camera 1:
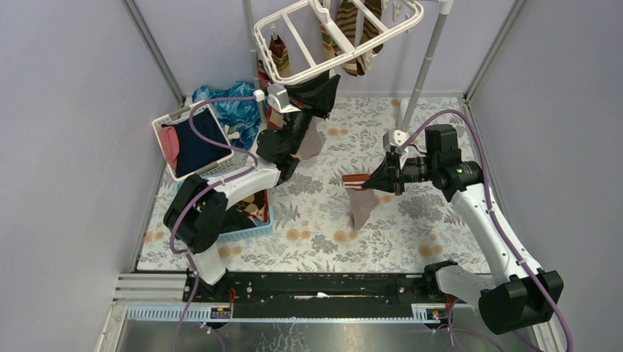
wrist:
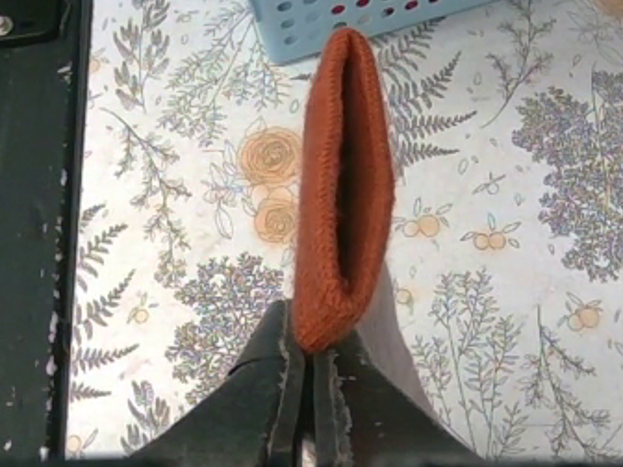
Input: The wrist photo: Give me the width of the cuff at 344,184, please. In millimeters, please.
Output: 15 millimetres
